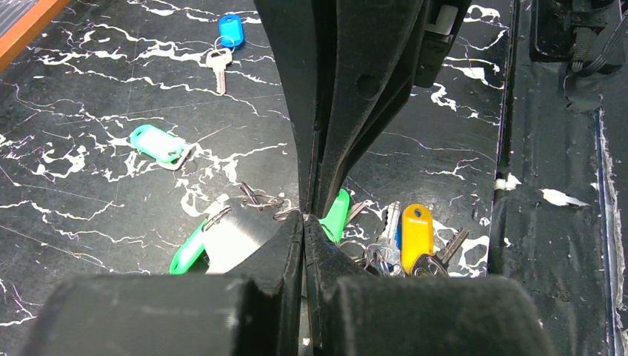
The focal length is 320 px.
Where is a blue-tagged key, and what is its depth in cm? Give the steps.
Location: (229, 24)
Opposite edges: (219, 33), (242, 29)
Size in pixels = √((242 - 219)² + (33 - 29)²) = 23 px
Real size ≈ 2.3 cm
Depth = focal length · real size / size in pixels = 320 · 2.3 / 23 = 32.0 cm
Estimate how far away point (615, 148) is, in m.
0.23
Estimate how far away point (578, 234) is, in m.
0.21
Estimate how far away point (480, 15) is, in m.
0.30
